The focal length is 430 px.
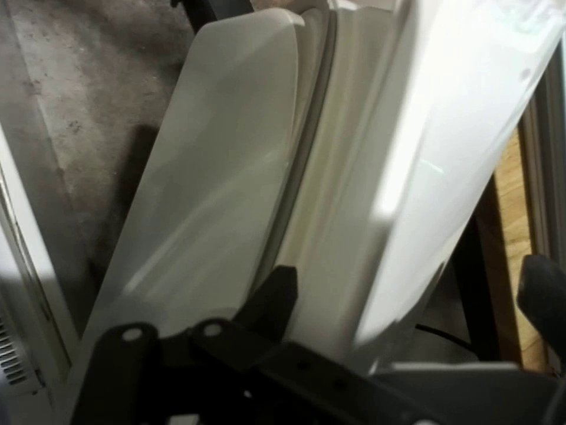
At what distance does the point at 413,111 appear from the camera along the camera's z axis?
0.125 metres

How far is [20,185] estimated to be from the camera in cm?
51.0

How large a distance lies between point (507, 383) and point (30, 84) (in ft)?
3.019

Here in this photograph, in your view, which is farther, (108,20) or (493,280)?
(108,20)

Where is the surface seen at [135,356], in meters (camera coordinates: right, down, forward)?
(-0.032, 0.032, 0.100)

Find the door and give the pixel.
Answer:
[415, 194]

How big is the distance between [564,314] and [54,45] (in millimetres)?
908

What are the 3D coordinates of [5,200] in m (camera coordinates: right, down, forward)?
(-0.293, -0.013, 0.491)

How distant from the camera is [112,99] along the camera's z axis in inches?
34.29

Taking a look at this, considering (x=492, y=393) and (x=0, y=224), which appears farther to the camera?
(x=0, y=224)

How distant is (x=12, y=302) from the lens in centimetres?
51.3

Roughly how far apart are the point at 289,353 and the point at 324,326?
0.177 feet

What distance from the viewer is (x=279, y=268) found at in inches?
5.70

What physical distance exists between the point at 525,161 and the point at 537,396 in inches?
12.25

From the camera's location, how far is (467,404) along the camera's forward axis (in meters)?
0.082

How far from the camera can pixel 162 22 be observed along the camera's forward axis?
2.842 ft

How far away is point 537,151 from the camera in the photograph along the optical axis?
333mm

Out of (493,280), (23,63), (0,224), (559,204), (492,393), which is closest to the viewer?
(492,393)
